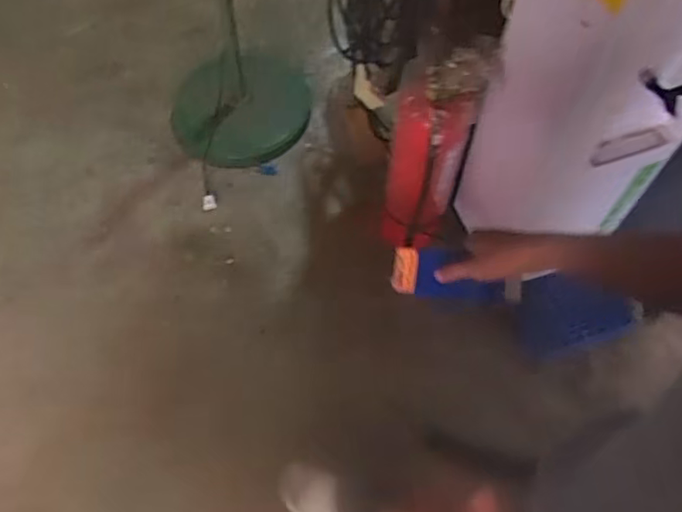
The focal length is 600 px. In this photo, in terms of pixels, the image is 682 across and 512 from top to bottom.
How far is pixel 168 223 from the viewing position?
6.040 ft

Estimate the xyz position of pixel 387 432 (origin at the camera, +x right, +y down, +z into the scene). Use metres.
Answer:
(0.114, 0.438, 1.490)

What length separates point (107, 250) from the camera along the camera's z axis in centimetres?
178.5

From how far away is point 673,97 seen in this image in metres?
0.971

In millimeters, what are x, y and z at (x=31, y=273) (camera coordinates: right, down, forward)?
(-858, 48, 1667)

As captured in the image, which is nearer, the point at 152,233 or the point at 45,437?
the point at 45,437

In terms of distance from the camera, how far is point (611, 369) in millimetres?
1539

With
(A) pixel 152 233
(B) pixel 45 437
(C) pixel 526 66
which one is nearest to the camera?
(C) pixel 526 66

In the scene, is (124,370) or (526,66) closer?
(526,66)

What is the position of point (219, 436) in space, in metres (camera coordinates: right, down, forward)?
(-0.305, 0.452, 1.506)

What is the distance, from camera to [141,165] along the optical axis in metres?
1.923

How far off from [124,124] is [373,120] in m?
0.843

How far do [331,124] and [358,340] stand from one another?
2.666 feet

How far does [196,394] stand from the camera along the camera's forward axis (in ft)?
5.089

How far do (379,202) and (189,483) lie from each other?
0.969 metres

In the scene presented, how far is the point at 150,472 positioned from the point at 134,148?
1027 millimetres

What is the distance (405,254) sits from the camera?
807 mm

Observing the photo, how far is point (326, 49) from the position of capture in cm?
217.0

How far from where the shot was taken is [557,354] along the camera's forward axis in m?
1.568

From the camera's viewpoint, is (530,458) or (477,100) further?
(530,458)

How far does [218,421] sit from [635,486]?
129.9 cm

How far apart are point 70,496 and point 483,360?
1.066m

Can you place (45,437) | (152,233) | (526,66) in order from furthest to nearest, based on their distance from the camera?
1. (152,233)
2. (45,437)
3. (526,66)
